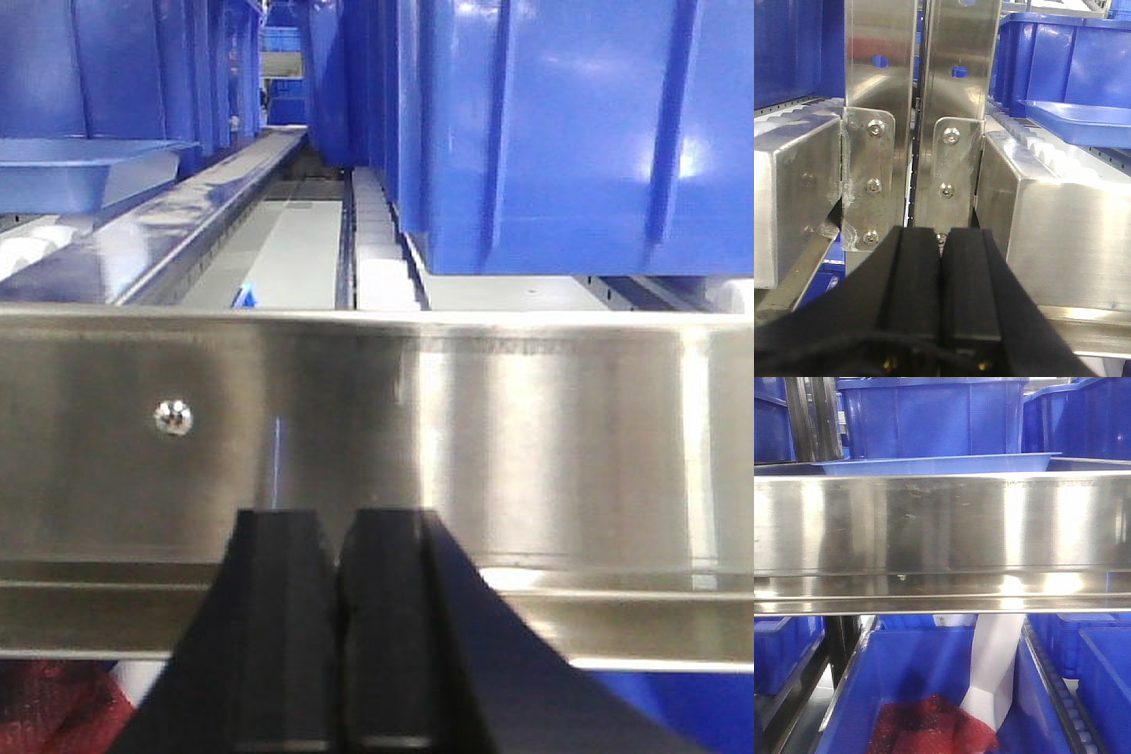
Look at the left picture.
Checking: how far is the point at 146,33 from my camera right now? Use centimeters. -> It's roughly 62.6 centimeters from the lens.
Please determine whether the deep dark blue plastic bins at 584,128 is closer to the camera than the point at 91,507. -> No
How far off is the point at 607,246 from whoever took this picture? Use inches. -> It's roughly 12.9 inches from the lens.
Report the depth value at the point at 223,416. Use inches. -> Roughly 7.6 inches.
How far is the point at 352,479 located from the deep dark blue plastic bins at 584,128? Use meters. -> Somewhere around 0.185 meters.
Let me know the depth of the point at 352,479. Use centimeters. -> I'd estimate 19.9 centimeters.
